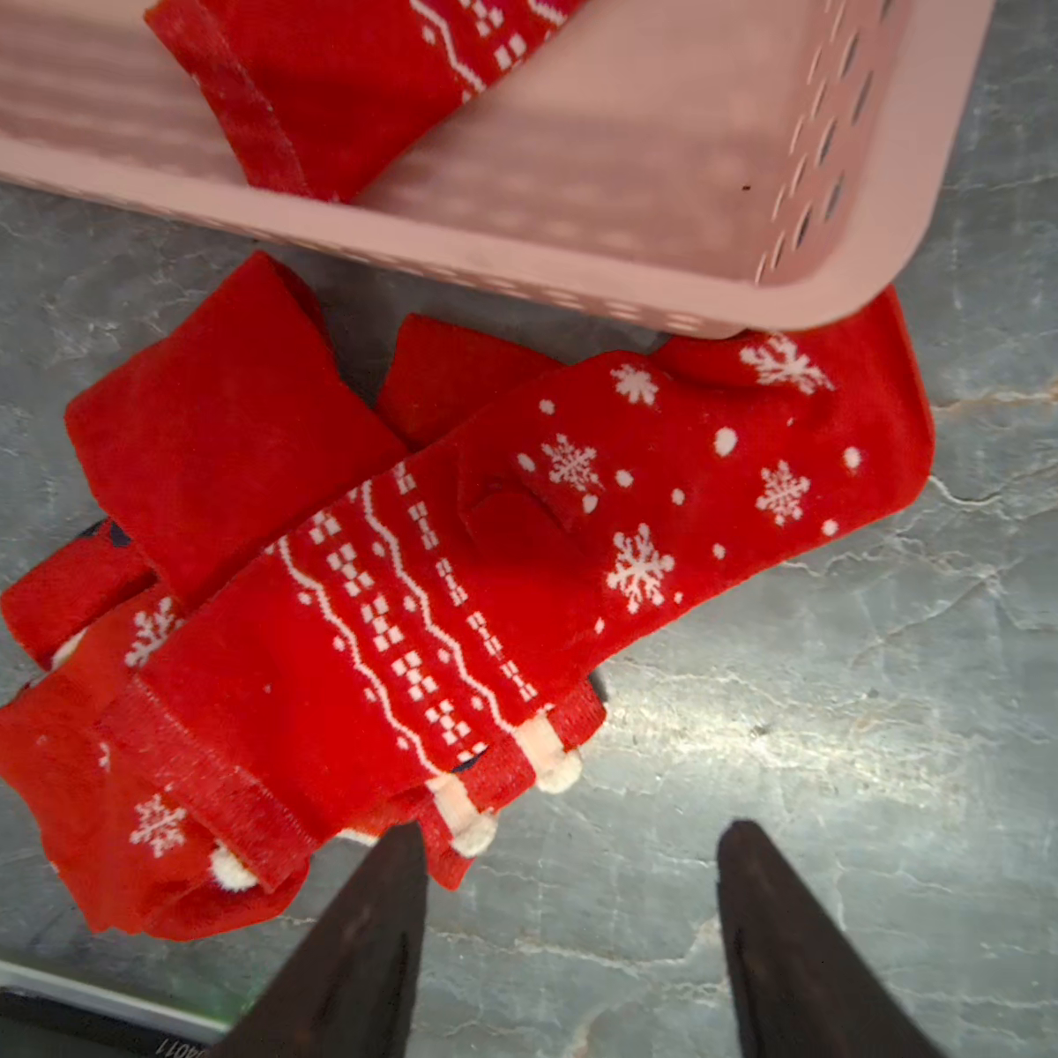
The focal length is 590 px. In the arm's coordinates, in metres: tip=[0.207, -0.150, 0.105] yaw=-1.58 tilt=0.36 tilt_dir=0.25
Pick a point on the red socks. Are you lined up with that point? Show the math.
Red socks: at (435, 569)
Spot straight below the gripper: (584, 670)
Gap right in the image ≈ -0.042 m
Gap up in the image ≈ 0.029 m
Image right, in the arm's axes = (cos(yaw), sin(yaw)) = (cos(-1.58), sin(-1.58)) = (-0.009, -1.000)
Image up, in the arm's axes = (-sin(yaw), cos(yaw)) = (1.000, -0.009)
Move = gap right × image right + gap up × image up = -0.042 × (-0.009, -1.000) + 0.029 × (1.000, -0.009) = (0.029, 0.042) m
New position = tip + move = (0.207, -0.150) + (0.029, 0.042) = (0.236, -0.108) m
Length of the move = √(0.029² + 0.042²) = 0.051 m
Lined up (within 0.02 m)? 0.051 ≥ 0.02, so no
